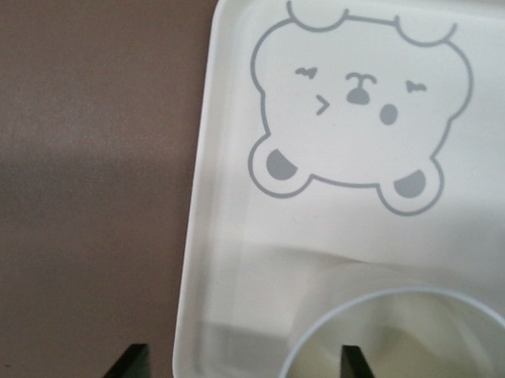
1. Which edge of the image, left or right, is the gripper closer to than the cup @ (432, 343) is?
left
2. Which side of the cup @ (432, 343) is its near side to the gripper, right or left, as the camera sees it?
left
